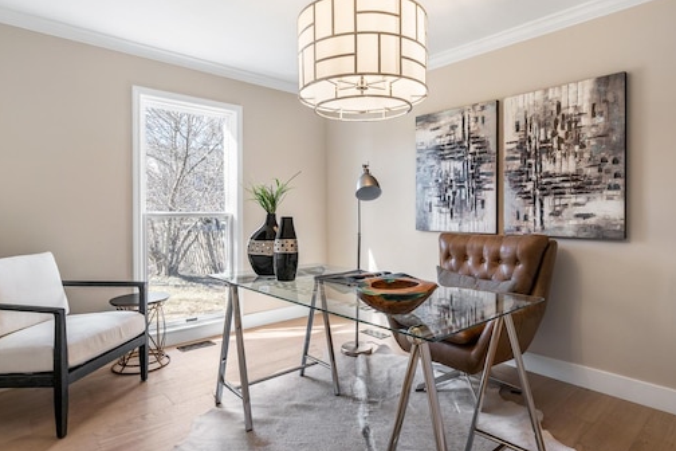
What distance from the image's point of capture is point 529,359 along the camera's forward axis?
2.95 metres

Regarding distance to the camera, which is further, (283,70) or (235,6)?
(283,70)

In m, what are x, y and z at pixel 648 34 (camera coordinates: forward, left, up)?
(2.36, -1.83, 1.13)

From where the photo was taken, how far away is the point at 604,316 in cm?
258

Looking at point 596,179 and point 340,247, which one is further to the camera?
point 340,247

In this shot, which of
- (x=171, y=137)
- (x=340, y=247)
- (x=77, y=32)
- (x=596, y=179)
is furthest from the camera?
(x=340, y=247)

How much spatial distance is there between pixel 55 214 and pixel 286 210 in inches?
77.8

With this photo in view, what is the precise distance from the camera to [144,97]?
343cm

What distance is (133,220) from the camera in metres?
3.38

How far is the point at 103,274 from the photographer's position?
3.26 metres

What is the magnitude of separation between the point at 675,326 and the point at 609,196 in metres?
0.81

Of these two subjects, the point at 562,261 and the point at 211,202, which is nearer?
the point at 562,261

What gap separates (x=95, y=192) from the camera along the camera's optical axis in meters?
3.20

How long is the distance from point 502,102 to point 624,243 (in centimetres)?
128

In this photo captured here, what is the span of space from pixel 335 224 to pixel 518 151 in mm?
2183

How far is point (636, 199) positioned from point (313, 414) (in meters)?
2.27

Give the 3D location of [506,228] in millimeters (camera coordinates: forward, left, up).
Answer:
(2999, -1235, -23)

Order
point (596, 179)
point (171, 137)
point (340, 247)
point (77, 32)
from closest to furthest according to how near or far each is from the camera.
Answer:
point (596, 179) → point (77, 32) → point (171, 137) → point (340, 247)

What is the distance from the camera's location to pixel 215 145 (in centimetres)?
392

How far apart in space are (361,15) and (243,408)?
6.92 ft

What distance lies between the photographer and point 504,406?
2.41 meters

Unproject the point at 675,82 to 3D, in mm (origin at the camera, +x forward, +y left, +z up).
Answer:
(2261, -1905, 807)

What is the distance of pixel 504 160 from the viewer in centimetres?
299
